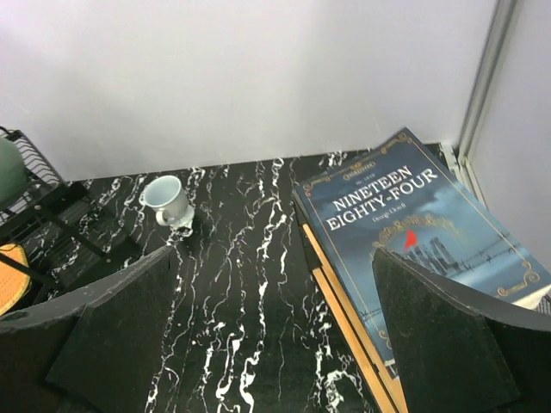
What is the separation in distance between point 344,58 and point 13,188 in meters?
0.63

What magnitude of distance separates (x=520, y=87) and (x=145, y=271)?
625 mm

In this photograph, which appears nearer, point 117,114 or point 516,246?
point 516,246

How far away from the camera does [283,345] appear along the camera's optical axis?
22.22 inches

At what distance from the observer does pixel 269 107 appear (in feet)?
2.36

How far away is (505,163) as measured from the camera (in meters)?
0.59

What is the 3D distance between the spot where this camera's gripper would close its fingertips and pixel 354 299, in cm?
17.9

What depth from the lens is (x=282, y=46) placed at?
608 mm

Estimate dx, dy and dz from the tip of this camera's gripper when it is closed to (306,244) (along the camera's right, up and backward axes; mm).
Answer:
(55, -49, -518)

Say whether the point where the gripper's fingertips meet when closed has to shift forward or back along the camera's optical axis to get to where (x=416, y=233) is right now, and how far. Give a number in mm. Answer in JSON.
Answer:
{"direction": "forward", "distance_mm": 166}

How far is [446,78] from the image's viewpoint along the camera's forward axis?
63.9 cm

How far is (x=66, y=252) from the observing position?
79.7 cm

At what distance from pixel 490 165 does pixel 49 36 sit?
34.40 inches

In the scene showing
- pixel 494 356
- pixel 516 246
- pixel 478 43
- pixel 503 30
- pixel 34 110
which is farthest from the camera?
pixel 34 110

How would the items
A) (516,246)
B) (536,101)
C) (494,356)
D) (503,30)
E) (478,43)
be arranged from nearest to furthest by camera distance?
(494,356) < (516,246) < (536,101) < (503,30) < (478,43)

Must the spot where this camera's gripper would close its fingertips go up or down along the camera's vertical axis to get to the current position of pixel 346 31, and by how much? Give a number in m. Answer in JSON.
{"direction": "up", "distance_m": 0.328}

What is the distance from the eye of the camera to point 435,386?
0.09 m

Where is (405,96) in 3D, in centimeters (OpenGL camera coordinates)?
(25.6, 22.9, -67.7)

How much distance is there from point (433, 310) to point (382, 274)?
4.4 centimetres

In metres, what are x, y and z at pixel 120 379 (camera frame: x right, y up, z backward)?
(-0.045, -0.049, -0.096)

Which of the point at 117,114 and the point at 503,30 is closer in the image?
the point at 503,30

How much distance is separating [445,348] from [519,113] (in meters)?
0.59

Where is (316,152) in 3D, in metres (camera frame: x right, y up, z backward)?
(0.091, 0.139, -0.818)

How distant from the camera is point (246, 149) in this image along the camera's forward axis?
2.704 ft

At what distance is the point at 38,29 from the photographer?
0.61m

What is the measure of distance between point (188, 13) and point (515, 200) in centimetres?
64.3

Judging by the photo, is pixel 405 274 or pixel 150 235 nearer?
pixel 405 274
